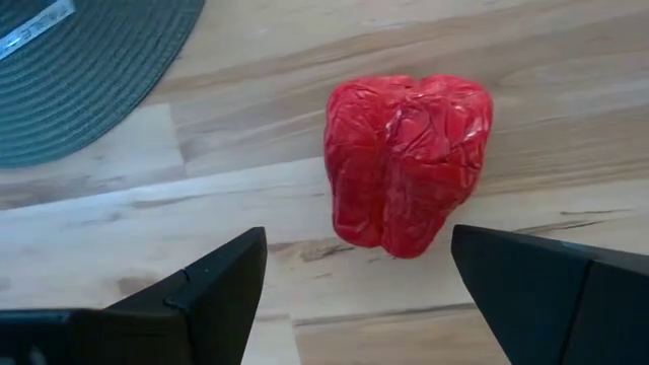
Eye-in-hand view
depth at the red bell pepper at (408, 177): 10.8 centimetres.
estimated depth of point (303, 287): 18.9 centimetres.
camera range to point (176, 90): 17.9 centimetres.
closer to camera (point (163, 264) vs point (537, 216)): Point (537, 216).
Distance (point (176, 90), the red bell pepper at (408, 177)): 13.9 centimetres.
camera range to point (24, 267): 22.8 centimetres.
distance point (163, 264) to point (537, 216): 21.3 centimetres.
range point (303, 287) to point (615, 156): 16.7 centimetres.
